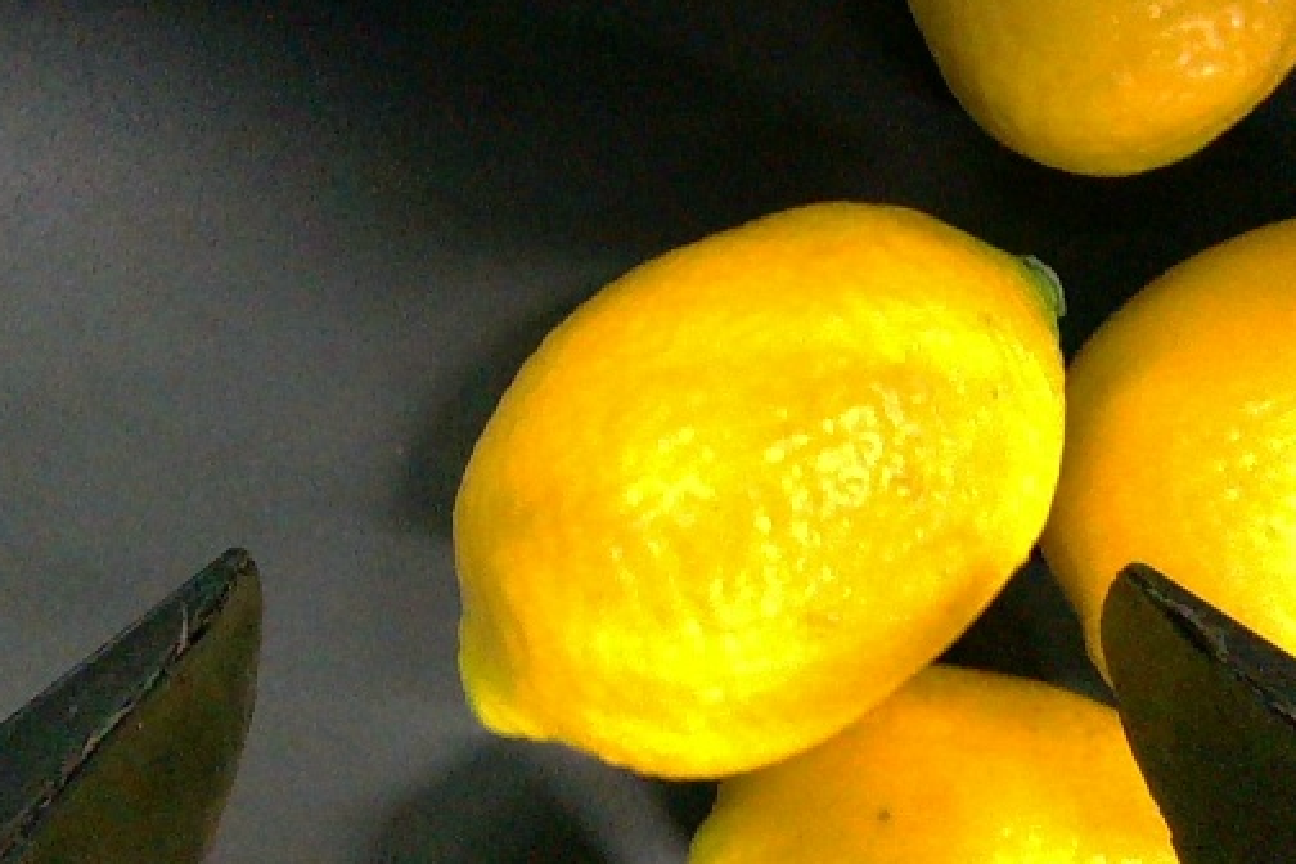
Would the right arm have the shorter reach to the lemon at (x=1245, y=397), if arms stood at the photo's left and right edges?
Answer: yes
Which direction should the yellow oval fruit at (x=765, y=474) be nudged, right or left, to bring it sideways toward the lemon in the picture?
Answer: right
